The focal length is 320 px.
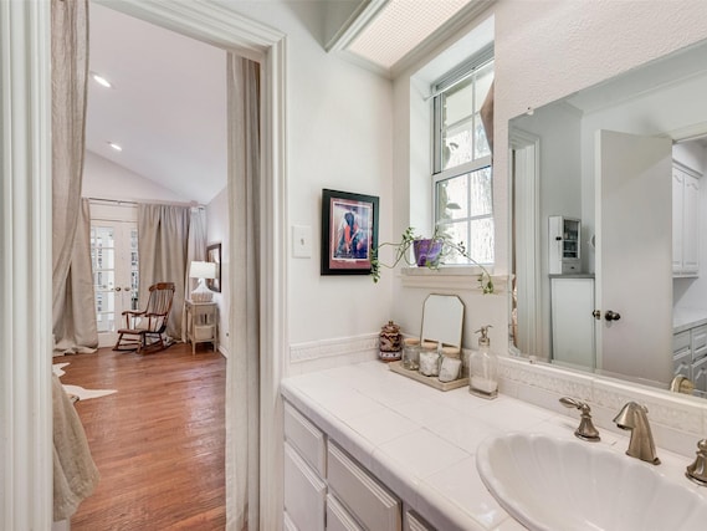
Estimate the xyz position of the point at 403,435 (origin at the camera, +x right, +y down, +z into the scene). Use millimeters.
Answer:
(136, 458, 856)

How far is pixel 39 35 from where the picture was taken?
884 mm

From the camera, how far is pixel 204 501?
1813 mm

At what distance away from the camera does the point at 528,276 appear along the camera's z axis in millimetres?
1100

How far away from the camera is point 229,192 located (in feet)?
5.28

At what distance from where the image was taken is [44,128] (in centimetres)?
89

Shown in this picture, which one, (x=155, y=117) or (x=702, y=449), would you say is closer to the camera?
(x=702, y=449)

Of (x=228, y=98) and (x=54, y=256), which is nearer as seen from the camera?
(x=54, y=256)

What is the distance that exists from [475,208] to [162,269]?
19.3 ft

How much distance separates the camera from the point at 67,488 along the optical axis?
992 mm

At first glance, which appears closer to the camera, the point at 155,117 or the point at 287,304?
the point at 287,304

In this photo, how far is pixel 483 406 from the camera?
1.04 metres

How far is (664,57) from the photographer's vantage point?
30.8 inches

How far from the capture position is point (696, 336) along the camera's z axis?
77 centimetres

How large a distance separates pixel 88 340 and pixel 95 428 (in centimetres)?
319

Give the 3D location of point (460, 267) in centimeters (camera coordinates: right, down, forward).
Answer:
(48, 1, 140)

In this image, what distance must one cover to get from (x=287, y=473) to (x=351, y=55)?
186 centimetres

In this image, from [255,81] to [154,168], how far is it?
4530 millimetres

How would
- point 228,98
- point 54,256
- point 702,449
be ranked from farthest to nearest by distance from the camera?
point 228,98
point 54,256
point 702,449

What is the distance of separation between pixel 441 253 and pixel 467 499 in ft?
3.21

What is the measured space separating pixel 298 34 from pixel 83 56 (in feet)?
2.58

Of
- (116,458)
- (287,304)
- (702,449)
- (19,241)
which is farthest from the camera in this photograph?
(116,458)

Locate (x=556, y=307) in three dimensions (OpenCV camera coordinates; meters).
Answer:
(0.68, 0.14, 1.04)
